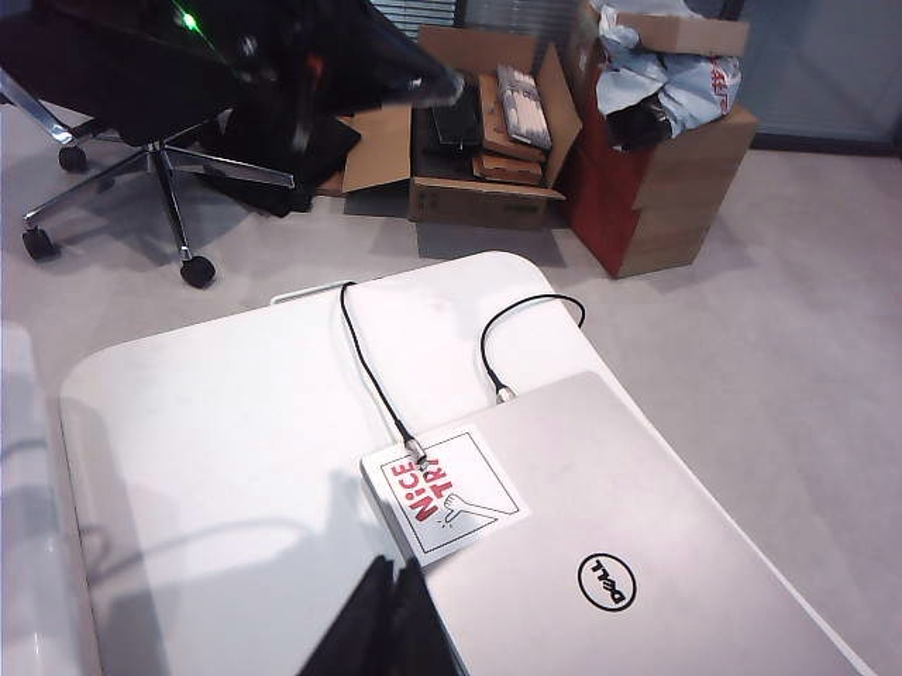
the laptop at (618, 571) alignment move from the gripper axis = 11.4 cm right, 29.0 cm down.
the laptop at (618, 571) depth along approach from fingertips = 23.5 cm.
